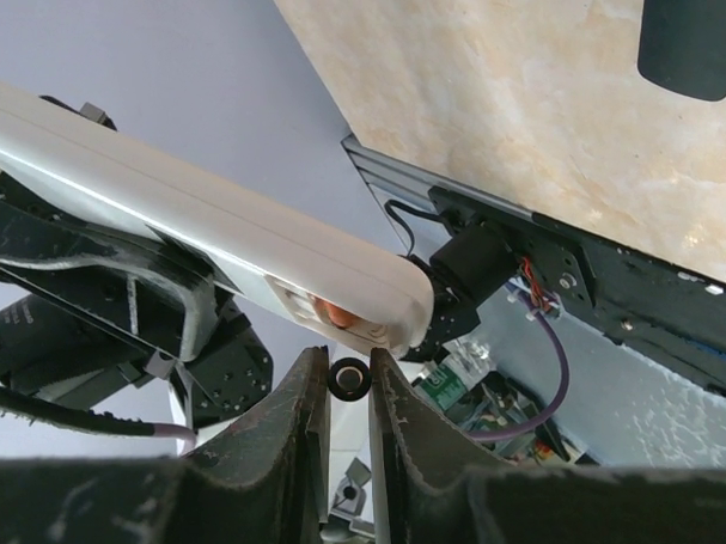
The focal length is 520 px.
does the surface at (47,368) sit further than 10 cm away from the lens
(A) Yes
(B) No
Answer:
A
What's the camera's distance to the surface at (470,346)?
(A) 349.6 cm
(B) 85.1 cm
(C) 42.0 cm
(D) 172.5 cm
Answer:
B
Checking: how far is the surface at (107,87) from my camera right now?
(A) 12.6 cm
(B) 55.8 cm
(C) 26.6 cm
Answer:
B
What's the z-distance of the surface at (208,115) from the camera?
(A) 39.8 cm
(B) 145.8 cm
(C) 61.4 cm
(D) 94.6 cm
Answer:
C
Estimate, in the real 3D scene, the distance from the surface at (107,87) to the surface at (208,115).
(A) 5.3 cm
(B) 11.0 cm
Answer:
B
